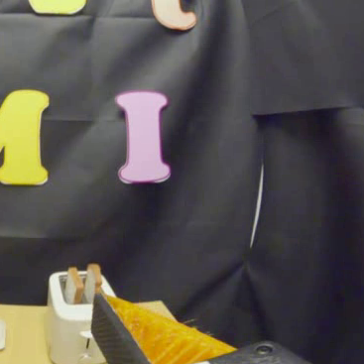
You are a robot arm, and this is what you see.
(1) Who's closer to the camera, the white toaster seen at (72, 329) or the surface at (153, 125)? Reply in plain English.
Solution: the white toaster seen at (72, 329)
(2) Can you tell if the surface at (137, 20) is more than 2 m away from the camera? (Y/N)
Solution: N
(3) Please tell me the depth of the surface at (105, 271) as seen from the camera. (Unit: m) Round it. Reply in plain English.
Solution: I'd say 0.92 m.
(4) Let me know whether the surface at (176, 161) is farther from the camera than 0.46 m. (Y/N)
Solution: Y
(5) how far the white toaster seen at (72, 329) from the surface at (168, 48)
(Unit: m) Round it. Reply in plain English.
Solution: I'd say 0.95 m.
